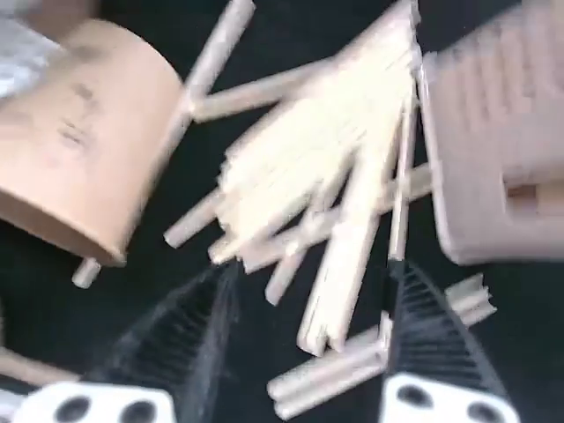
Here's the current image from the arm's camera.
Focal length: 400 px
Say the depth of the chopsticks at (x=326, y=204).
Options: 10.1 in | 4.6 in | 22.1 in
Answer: 10.1 in
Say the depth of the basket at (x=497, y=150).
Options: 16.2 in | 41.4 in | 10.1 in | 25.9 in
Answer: 10.1 in
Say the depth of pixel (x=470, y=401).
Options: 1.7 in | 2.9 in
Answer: 2.9 in
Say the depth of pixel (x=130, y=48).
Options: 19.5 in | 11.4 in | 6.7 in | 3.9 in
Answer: 6.7 in
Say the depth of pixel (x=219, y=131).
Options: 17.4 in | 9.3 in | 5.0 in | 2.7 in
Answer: 9.3 in
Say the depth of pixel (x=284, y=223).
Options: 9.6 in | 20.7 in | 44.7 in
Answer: 9.6 in
